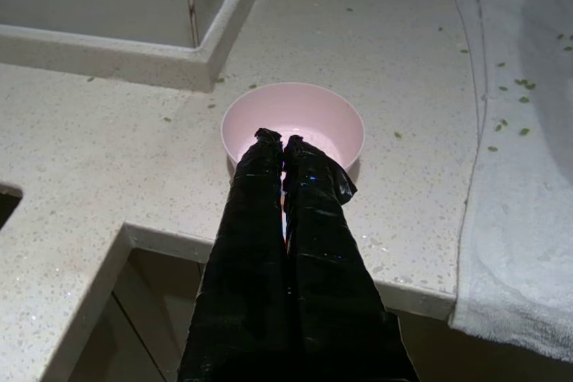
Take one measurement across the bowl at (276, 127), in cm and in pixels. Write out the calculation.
Physical size ≈ 12.6 cm
Endpoints: (221, 126), (364, 131)
Size in pixels = √((364 - 221)² + (131 - 126)²) = 143 px
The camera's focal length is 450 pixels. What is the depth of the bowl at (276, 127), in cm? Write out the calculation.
Distance = focal length × physical size / size in pixels = 450 × 12.6 / 143 = 39.7 cm
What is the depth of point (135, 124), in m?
0.469
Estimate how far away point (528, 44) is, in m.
0.518
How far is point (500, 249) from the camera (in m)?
0.358
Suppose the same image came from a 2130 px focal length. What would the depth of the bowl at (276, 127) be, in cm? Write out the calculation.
Distance = focal length × physical size / size in pixels = 2130 × 12.6 / 143 = 187.7 cm
